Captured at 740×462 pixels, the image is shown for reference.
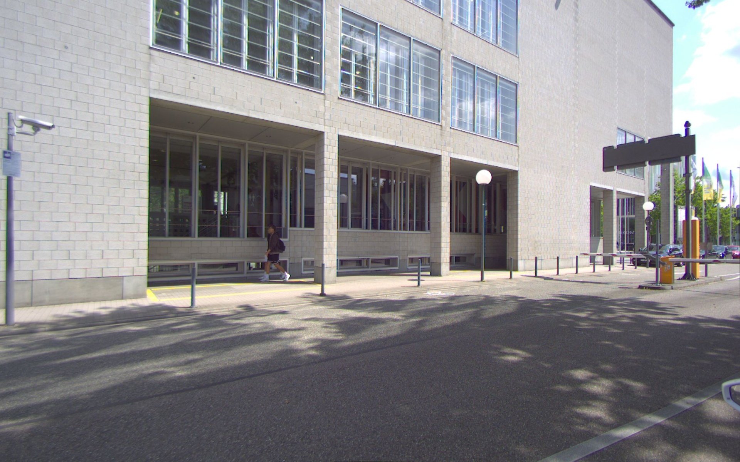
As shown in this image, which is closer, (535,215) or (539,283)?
(539,283)

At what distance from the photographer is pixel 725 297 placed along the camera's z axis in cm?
957

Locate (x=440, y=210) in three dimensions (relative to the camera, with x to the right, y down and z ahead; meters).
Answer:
(2.77, -0.91, 15.46)

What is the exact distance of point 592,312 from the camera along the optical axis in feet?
23.7

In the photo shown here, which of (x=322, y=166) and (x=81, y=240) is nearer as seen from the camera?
(x=81, y=240)

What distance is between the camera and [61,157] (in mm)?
8258

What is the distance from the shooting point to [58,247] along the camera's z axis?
8.25 m

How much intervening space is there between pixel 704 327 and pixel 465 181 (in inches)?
603

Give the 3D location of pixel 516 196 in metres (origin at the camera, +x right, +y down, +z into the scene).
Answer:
(7.08, -1.78, 18.67)

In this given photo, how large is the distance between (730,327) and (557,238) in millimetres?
15172

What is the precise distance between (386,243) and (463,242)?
525 centimetres

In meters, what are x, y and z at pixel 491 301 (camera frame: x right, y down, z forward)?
(2.66, 1.45, 8.47)

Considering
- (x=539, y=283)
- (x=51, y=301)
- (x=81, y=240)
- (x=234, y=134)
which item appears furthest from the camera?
(x=234, y=134)

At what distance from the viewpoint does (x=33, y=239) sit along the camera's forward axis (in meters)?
8.01

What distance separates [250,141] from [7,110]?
7.68 m

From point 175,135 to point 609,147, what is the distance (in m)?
17.9

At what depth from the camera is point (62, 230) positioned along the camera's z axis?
831 cm

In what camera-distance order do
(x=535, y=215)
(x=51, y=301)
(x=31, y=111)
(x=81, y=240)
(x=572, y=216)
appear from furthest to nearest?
(x=572, y=216) > (x=535, y=215) > (x=81, y=240) > (x=51, y=301) > (x=31, y=111)

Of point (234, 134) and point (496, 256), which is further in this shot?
point (496, 256)

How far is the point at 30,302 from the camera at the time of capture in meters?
7.49

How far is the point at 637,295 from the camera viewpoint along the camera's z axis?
9495mm

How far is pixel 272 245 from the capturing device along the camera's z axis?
41.5 feet

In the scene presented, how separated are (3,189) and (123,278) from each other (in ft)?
9.12
